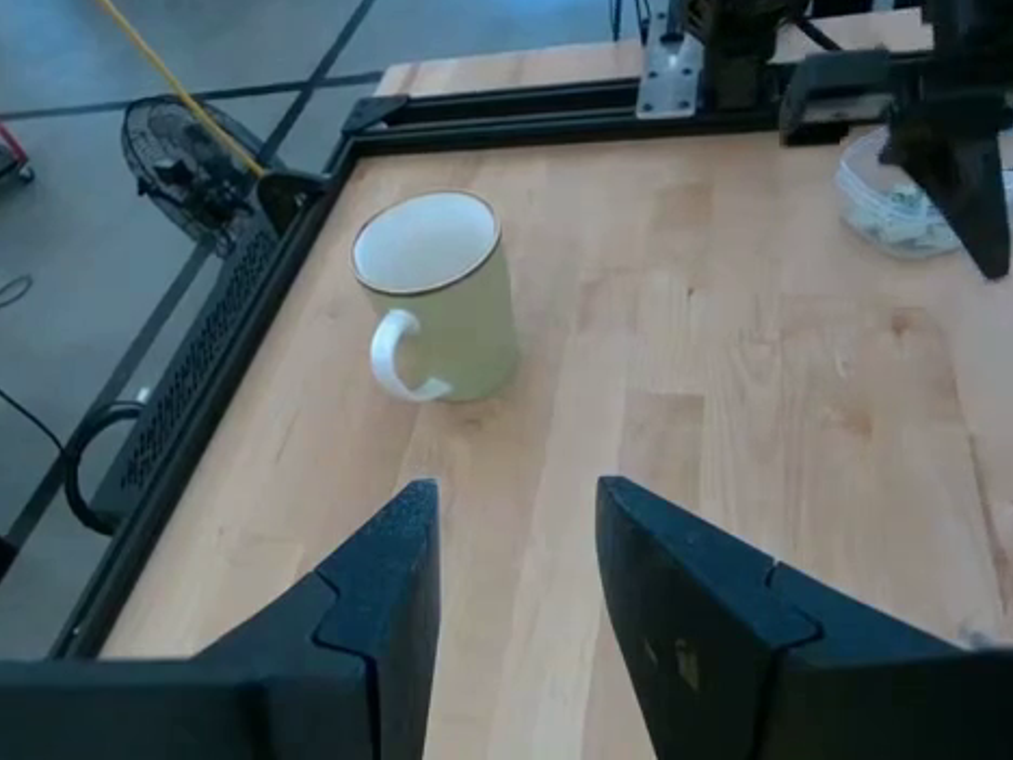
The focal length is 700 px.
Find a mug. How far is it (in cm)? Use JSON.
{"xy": [429, 252], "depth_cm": 41.8}
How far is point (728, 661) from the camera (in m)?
0.066
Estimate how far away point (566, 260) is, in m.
0.554
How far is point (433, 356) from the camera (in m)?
0.444
